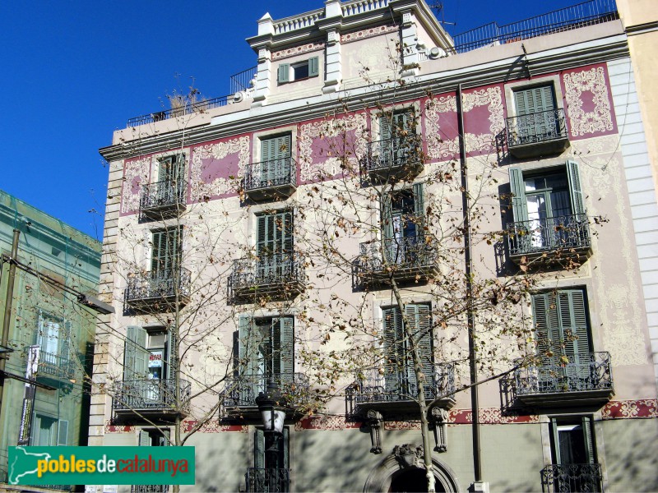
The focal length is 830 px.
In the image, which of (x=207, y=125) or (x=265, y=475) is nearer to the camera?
(x=265, y=475)

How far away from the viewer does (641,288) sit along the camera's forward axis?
787 inches

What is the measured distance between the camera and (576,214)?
2086cm

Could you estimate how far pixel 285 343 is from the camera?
22938 millimetres

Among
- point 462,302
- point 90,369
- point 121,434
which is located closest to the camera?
point 462,302

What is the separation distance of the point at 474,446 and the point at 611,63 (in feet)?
35.5

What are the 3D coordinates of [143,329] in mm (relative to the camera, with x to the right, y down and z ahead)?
(-5556, 2476, 24922)

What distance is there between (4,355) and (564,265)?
42.7 ft

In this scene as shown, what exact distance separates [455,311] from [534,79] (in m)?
7.12

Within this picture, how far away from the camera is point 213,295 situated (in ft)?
72.5

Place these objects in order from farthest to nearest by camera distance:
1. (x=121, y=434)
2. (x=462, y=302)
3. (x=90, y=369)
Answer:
(x=90, y=369) > (x=121, y=434) > (x=462, y=302)

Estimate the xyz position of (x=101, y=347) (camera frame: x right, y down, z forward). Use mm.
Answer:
(-6945, 3102, 25406)

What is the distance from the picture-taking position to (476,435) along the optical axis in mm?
20141

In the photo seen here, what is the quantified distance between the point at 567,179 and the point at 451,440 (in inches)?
290

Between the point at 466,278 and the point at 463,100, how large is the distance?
635cm

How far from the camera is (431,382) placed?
67.8 ft

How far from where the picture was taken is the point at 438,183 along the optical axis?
905 inches

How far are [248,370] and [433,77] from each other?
9844 millimetres

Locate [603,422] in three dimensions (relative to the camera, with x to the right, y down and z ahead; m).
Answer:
(6.35, 4.08, 19.25)

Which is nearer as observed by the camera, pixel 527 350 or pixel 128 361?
pixel 527 350

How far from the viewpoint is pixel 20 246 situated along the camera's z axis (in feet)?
97.1

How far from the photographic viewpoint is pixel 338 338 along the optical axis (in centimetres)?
2238
